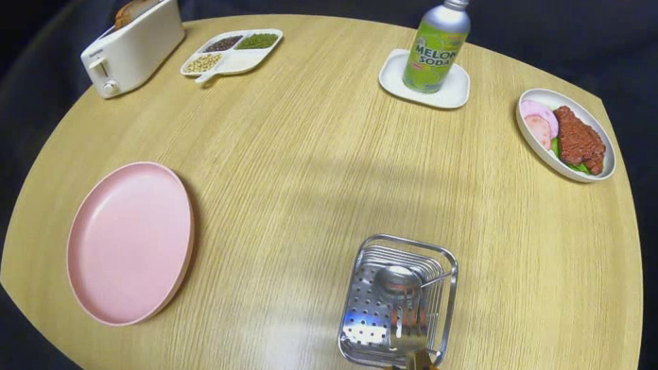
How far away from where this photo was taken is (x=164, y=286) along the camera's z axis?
11.14 inches

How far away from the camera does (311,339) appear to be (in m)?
0.262

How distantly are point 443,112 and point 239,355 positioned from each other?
16.63 inches

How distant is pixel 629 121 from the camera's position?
0.474 m

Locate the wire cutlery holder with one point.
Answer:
[399,302]

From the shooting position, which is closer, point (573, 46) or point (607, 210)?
point (607, 210)

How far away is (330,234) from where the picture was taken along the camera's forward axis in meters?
0.316

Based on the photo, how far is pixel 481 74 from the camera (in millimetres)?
459

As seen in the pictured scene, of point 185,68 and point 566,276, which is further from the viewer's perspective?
point 185,68

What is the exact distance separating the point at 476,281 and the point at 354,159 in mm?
209

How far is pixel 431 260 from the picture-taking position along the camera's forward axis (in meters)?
0.293

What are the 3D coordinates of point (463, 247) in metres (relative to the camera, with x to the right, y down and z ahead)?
(0.143, 0.075, 0.302)

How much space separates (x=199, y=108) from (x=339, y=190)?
267 mm

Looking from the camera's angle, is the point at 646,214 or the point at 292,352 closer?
the point at 292,352

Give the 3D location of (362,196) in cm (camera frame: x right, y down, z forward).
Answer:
(3.6, 1.5, 33.8)

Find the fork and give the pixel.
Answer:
(412,337)

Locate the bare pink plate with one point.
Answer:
(130,241)

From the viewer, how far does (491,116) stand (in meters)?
0.406

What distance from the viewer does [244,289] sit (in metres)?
0.288

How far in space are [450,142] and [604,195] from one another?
0.882ft
